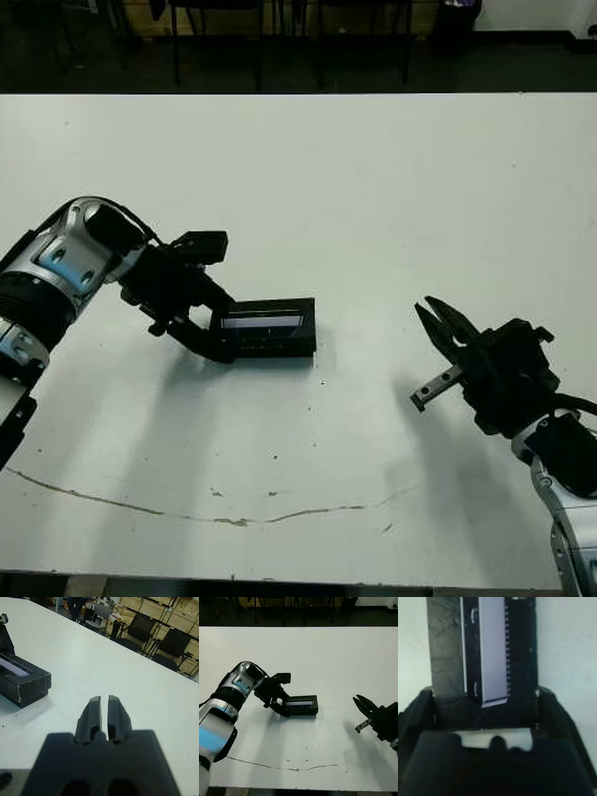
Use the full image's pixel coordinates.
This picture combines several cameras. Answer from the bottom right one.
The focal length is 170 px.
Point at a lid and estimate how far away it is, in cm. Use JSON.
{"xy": [491, 628], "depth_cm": 9.7}
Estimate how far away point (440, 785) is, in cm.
4.4
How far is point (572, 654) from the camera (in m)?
0.132
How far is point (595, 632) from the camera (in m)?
0.134
